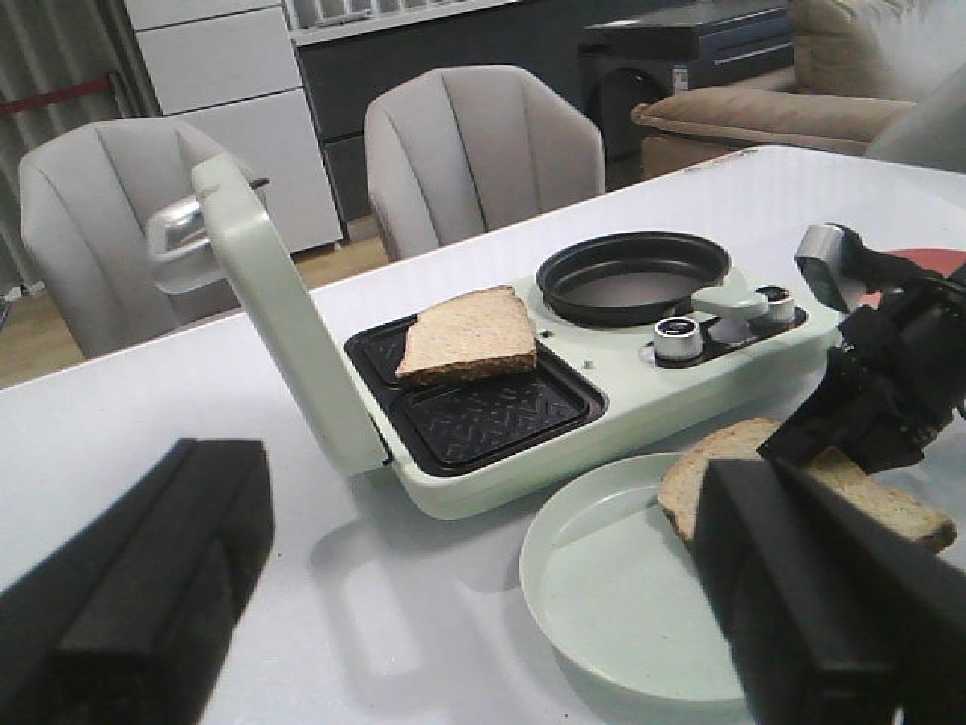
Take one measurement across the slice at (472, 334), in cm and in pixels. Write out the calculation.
Actual size ≈ 10.1 cm
Edges: (406, 345), (530, 325)
Size in the image = √((530 − 406)² + (345 − 325)²) = 126 px
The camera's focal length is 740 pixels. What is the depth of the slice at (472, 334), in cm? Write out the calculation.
Distance = focal length × actual size ÷ size in the image = 740 × 10.1 ÷ 126 = 59.3 cm
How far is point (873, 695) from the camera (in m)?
0.072
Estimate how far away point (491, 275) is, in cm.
88.9
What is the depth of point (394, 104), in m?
1.426
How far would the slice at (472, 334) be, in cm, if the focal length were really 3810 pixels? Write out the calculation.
Distance = focal length × actual size ÷ size in the image = 3810 × 10.1 ÷ 126 = 305.4 cm
